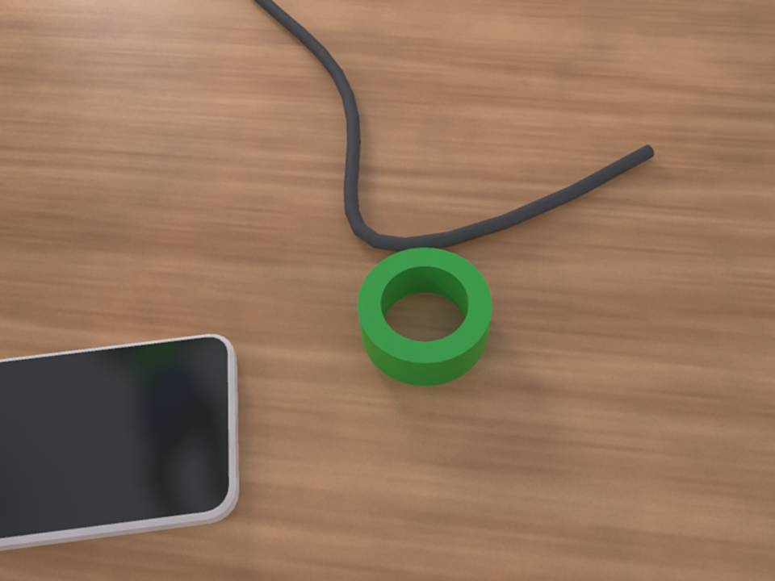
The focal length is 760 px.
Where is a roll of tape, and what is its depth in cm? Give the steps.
Location: (431, 279)
Opposite edges: (425, 248), (425, 386)
Size in pixels = 386 − 248 = 138 px
Actual size ≈ 5.2 cm
Depth = focal length × actual size / size in pixels = 760 × 5.2 / 138 = 28.6 cm
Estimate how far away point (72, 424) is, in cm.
26.8
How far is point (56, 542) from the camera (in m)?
0.252
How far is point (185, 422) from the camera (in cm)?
26.6
